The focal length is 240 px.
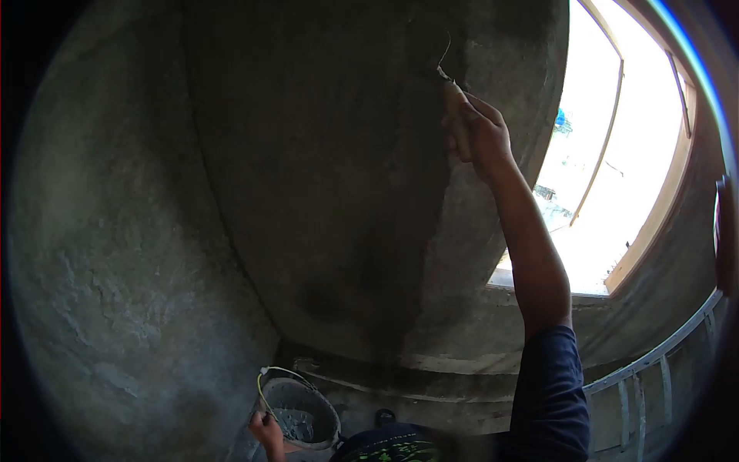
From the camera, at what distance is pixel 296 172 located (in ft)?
1.99

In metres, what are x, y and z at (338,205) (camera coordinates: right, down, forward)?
(-0.085, -0.083, 0.648)

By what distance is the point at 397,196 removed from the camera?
595mm

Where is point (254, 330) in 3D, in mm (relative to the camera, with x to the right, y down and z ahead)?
(-621, 510, 1099)

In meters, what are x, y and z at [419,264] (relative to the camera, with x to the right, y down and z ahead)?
(0.157, 0.089, 0.726)

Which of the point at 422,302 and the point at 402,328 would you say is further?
the point at 402,328

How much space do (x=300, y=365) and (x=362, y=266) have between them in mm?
951

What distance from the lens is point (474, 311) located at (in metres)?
0.83

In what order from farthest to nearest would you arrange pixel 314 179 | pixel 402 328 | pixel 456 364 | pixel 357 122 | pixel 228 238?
pixel 456 364 → pixel 402 328 → pixel 228 238 → pixel 314 179 → pixel 357 122

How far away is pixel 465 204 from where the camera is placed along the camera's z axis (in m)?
0.56

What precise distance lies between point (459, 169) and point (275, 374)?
5.305ft

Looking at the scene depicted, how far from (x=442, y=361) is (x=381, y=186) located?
1.11 metres

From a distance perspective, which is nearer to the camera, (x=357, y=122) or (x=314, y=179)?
(x=357, y=122)

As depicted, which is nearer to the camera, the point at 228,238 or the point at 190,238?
the point at 190,238

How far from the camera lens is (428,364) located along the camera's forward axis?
126.0 cm

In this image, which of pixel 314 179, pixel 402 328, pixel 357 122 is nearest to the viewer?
pixel 357 122

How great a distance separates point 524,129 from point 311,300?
38.28 inches

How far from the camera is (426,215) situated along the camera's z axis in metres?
0.61

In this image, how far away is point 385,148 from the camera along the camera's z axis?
1.689 ft

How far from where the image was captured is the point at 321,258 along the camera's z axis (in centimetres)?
79.8

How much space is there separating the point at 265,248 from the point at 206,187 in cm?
32.1

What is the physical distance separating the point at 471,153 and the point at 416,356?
119.2cm

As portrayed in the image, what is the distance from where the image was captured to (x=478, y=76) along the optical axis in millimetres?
357
